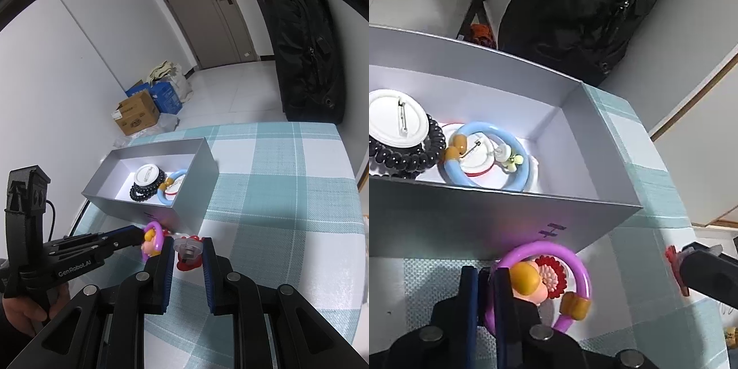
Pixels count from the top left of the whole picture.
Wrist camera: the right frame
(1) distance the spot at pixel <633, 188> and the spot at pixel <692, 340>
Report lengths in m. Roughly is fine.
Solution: roughly 0.16 meters
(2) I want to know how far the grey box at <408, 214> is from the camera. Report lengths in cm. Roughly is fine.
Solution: The grey box at <408, 214> sits about 9 centimeters away.
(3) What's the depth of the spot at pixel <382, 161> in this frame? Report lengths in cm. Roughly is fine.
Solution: Depth: 12 centimeters.
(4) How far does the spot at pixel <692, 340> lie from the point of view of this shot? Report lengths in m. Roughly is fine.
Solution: About 0.20 meters.
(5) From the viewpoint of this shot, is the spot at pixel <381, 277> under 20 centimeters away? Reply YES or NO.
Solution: YES
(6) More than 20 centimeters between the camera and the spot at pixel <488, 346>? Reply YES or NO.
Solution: NO
